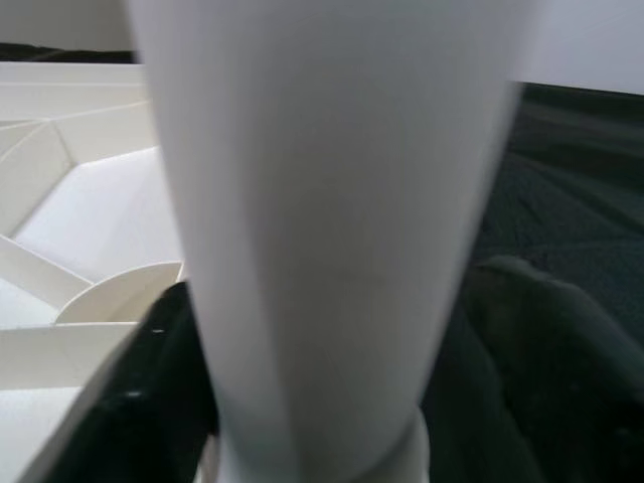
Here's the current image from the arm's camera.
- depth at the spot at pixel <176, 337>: 6.2 cm
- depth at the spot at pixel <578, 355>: 6.2 cm
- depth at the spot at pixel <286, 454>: 6.5 cm
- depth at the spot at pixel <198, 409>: 6.2 cm
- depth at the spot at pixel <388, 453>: 6.8 cm
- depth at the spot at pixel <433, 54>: 4.4 cm
